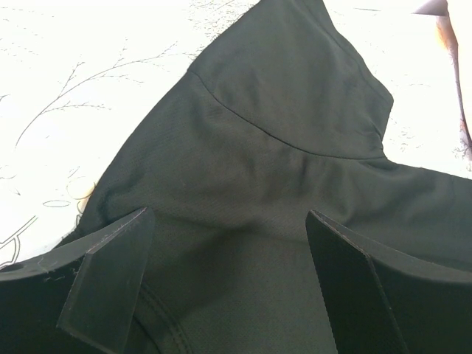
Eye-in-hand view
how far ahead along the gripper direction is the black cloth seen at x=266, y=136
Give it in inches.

About 2.7 inches

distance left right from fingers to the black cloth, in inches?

Right by 1.0 inches

